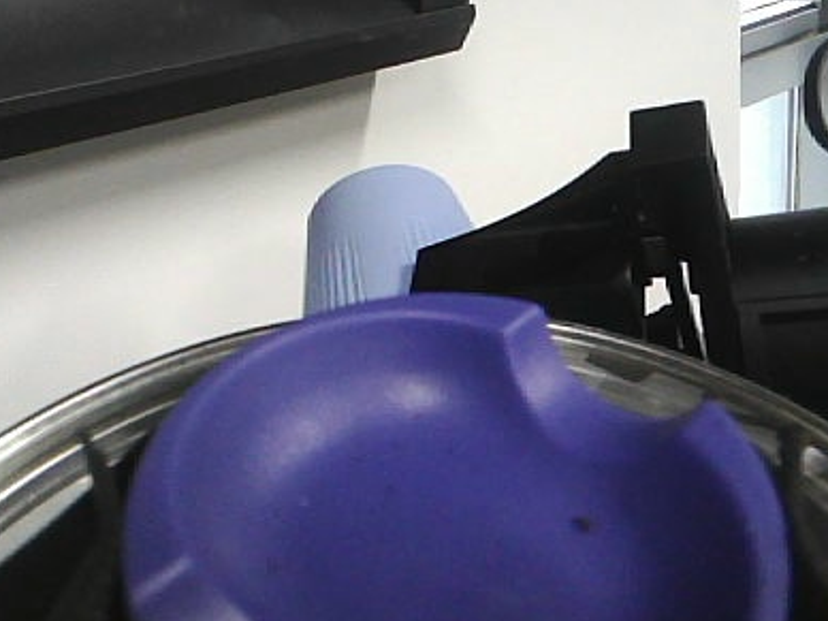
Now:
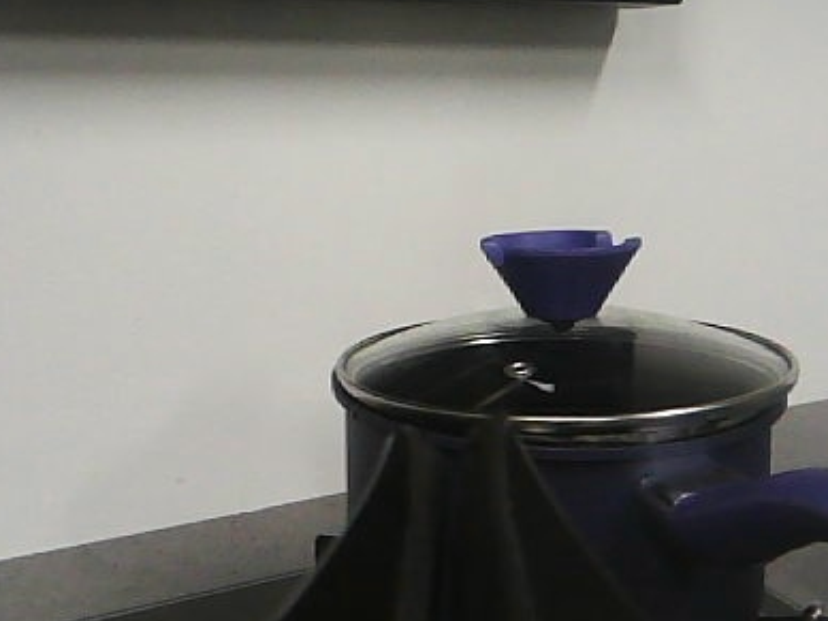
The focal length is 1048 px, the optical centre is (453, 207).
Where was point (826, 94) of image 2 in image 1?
[597, 83]
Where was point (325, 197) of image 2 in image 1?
[49, 375]
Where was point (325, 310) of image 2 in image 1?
hidden
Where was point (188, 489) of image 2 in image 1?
out of view
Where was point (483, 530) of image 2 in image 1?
on the gripper
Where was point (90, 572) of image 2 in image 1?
out of view
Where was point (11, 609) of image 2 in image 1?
out of view
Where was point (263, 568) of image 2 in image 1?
out of view
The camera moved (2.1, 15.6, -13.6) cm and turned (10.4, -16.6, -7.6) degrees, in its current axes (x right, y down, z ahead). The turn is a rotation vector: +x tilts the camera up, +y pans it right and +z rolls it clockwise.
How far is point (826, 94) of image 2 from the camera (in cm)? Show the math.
In image 1: (597, 83)
Lens distortion: small
With the camera's turn undone = (597, 83) rotated by (-10.4, 16.6, 7.6) degrees = (932, 316)
Parallax in y = 316 - 94 = 222 px
Pixels from centre = 316 - 207 = 109 px
Depth = (focal length * move down - pixels from centre * move ahead) / parallax = (1048 * 15.6 - 109 * (-13.6)) / 222 = (16348.8 - (-1482.4)) / 222 = 17831.2 / 222 = 80.3 cm
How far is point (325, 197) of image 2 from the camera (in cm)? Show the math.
In image 1: (49, 375)
Lens distortion: small
With the camera's turn undone = (49, 375) rotated by (-10.4, 16.6, 7.6) degrees = (331, 525)
Parallax in y = 525 - 197 = 328 px
Pixels from centre = 525 - 207 = 318 px
Depth = (focal length * move down - pixels from centre * move ahead) / parallax = (1048 * 15.6 - 318 * (-13.6)) / 328 = (16348.8 - (-4324.8)) / 328 = 20673.6 / 328 = 63.0 cm
